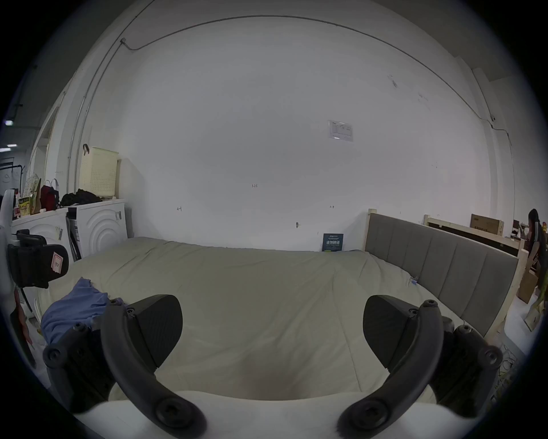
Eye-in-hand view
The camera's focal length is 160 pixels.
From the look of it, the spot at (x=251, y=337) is 0.390 metres from the camera.
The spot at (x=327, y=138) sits 1.152 metres from the camera.
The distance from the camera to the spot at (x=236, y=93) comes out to 1.083 metres.
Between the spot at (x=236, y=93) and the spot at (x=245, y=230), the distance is 1.178 metres.
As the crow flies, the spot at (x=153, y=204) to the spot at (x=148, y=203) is 0.066 metres.
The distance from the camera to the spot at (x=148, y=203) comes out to 1.209 metres.
